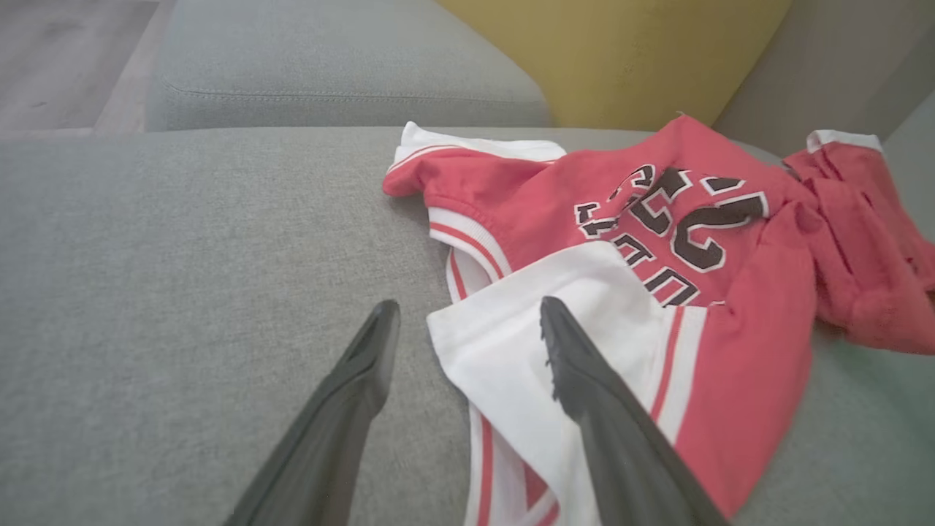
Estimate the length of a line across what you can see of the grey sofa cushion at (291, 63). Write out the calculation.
Real span ≈ 50.5 cm
Edges: (158, 65), (511, 61)
Apparent span = sqrt((511 - 158)^2 + (65 - 61)^2) = 353 px
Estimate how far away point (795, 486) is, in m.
0.15
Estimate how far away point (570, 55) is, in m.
0.58
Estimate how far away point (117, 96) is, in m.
0.92
